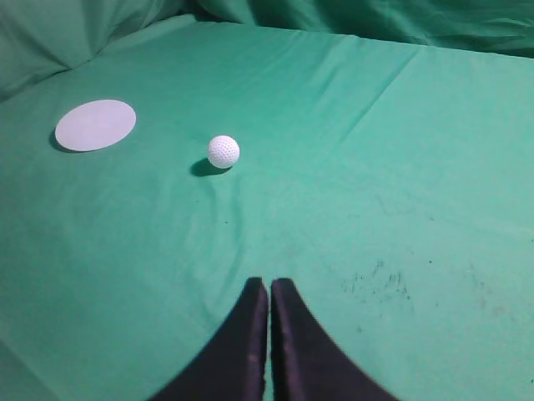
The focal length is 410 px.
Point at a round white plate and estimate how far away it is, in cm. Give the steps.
Pixel: (97, 124)
Opposite edges: (56, 135), (135, 115)
Span in the image = sqrt((135 - 56)^2 + (135 - 115)^2) = 81 px
Real span ≈ 12.2 cm
Depth = focal length * real span / span in the image = 410 * 12.2 / 81 = 61.8 cm
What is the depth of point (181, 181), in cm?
52.0
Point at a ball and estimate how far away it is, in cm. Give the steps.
Pixel: (223, 148)
Opposite edges: (224, 135), (224, 168)
Span in the image = 168 - 135 = 33 px
Real span ≈ 4.0 cm
Depth = focal length * real span / span in the image = 410 * 4.0 / 33 = 49.7 cm
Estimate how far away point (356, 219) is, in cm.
42.5
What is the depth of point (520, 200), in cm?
41.3
